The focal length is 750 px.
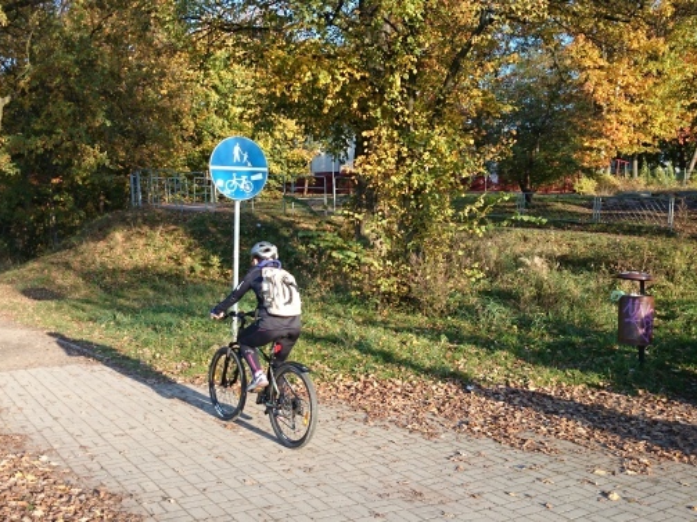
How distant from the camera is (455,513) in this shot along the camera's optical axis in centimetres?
496

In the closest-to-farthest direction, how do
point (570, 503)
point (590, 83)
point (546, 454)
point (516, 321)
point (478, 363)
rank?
point (570, 503) < point (546, 454) < point (478, 363) < point (516, 321) < point (590, 83)

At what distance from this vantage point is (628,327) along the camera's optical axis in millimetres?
8788

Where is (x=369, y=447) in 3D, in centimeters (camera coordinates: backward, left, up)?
(-639, -18, -159)

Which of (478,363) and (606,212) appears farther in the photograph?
(606,212)

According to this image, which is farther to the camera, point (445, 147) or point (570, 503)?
point (445, 147)

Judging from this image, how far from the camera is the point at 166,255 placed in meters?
21.4

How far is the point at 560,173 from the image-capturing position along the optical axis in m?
26.2

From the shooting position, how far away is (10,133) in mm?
25163

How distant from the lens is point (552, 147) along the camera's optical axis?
81.9 feet

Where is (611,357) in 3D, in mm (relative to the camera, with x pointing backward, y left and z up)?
(-9194, -3195, -1178)

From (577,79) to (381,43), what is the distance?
46.4 feet

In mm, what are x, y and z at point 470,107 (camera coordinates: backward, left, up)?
(-14762, -2386, 3012)

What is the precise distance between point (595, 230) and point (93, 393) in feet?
42.9

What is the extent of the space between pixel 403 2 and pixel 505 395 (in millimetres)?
6059

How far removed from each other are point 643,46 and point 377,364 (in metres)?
18.7

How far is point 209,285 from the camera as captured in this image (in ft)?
59.8

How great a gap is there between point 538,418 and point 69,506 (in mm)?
4372

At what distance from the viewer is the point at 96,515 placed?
4.81m

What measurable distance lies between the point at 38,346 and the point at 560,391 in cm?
754

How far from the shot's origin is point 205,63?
1524 centimetres

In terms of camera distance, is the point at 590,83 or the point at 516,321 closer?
the point at 516,321

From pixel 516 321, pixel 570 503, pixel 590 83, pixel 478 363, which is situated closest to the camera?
pixel 570 503
